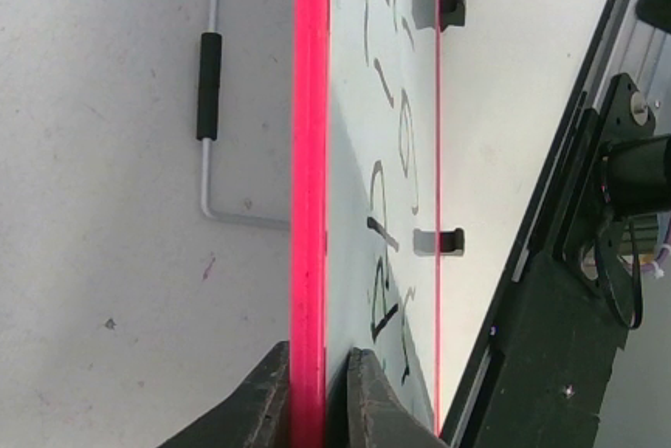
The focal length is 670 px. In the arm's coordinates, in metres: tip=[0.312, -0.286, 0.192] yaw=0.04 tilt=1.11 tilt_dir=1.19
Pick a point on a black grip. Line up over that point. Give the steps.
Black grip: pixel (211, 39)
Going straight down, the gripper lands at: (70, 344)
Offset right in the image ≈ 0.062 m
Offset up in the image ≈ 0.153 m
Image right, in the arm's axes = (cos(yaw), sin(yaw)) = (cos(0.04), sin(0.04)) = (0.999, 0.040)
Image up, in the arm's axes = (-sin(yaw), cos(yaw)) = (-0.040, 0.999)
Move = offset right * image right + offset up * image up = 0.062 * (0.999, 0.040) + 0.153 * (-0.040, 0.999) = (0.056, 0.155) m
Goal = tip + move = (0.312, -0.286) + (0.056, 0.155) = (0.368, -0.131) m
Distance to move = sqrt(0.056^2 + 0.155^2) = 0.165 m
Lined up before the move (within 0.02 m)? 0.165 >= 0.02, so no
